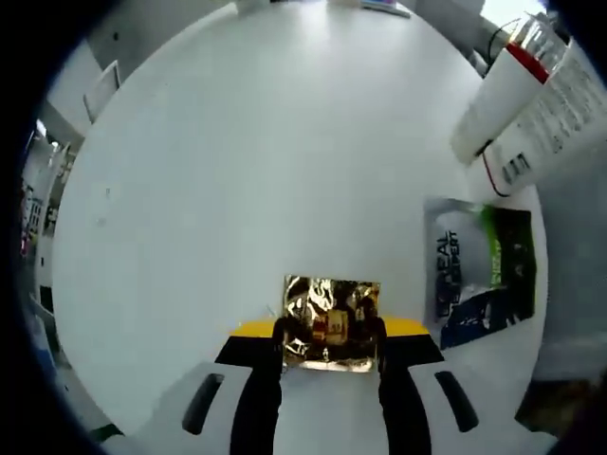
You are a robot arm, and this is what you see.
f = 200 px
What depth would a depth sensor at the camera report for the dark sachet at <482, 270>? approximately 123 millimeters
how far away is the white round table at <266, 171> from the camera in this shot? approximately 148 millimeters
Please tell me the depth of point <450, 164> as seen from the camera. approximately 148 millimeters
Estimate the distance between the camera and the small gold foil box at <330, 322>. approximately 117 millimeters
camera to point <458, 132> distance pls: approximately 142 millimeters
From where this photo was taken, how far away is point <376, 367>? approximately 112 millimeters
